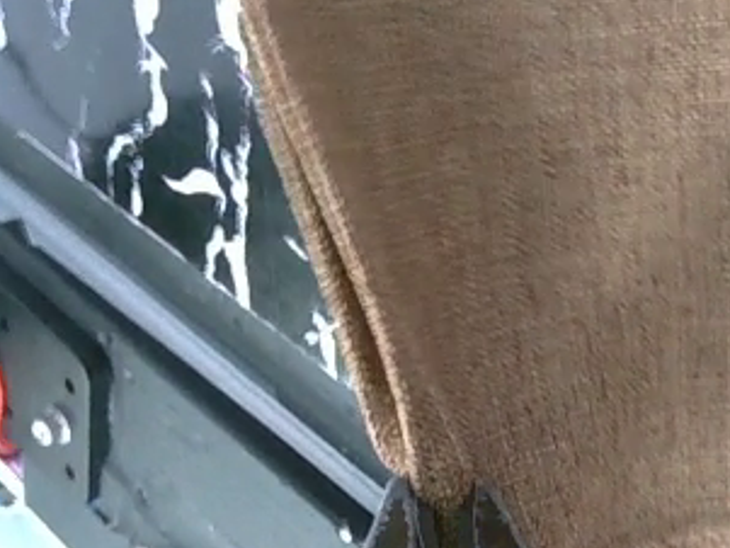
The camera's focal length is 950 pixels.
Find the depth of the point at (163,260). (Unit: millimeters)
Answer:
Estimated at 284 millimeters.
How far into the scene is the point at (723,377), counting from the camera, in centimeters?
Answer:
14.2 centimeters.
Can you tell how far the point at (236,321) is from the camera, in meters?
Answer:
Approximately 0.266 meters.
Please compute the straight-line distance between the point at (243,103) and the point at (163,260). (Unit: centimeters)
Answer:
My estimate is 6.6 centimeters.
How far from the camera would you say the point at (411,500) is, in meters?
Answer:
Around 0.129 meters.
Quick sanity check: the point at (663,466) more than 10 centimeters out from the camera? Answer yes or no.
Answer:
Yes.
